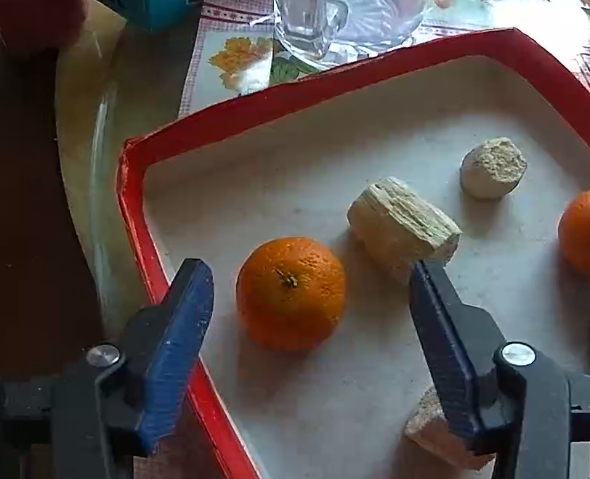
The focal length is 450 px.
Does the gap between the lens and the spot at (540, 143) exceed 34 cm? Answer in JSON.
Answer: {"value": false}
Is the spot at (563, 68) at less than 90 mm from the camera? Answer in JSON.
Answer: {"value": false}
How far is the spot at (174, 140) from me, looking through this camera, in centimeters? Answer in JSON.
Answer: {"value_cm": 15.5}
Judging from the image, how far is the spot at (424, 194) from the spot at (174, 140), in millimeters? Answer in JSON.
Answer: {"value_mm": 101}
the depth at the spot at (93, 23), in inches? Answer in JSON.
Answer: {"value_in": 10.3}
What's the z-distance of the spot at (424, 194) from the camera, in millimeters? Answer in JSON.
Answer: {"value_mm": 178}
